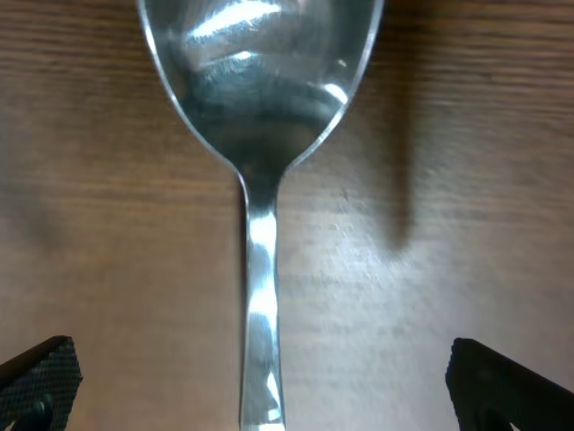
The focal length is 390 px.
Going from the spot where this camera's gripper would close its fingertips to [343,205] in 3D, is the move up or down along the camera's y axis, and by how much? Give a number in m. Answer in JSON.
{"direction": "up", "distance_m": 0.037}

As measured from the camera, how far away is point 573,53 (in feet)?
0.28

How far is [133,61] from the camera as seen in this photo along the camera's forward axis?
81 millimetres

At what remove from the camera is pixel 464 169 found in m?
0.10

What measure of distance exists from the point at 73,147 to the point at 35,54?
22mm

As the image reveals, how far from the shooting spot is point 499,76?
88 millimetres

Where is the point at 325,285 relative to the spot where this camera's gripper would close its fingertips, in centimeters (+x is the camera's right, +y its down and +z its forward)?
(1.9, -1.3, 2.4)

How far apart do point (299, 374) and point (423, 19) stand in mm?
117

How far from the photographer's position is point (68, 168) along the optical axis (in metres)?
0.09

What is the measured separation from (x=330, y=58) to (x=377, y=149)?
0.086 ft

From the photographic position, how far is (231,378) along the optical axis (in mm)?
142

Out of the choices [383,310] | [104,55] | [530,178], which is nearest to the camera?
[104,55]

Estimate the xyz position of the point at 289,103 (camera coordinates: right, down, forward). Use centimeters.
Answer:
(0.1, -2.4, 8.4)

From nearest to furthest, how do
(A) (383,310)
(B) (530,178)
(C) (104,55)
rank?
(C) (104,55), (B) (530,178), (A) (383,310)

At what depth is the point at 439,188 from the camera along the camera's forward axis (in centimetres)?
10.3

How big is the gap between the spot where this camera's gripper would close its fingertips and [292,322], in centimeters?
3.4

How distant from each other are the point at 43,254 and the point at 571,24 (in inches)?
5.53

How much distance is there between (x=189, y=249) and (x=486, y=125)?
0.08 m

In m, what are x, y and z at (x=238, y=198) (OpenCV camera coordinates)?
(-0.013, -0.005, 0.101)

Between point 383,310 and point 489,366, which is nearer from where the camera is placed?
point 489,366

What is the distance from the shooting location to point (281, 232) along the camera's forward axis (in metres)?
0.11

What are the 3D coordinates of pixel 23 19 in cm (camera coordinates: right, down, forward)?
(-5.4, -4.0, 7.5)

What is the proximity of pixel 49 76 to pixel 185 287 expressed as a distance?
0.07 m

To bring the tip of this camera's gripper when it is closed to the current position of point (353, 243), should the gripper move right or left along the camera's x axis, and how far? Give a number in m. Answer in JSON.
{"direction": "right", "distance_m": 0.026}

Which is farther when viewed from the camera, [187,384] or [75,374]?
[187,384]

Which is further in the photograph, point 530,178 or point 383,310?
point 383,310

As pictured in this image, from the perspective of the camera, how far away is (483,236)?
0.367 feet
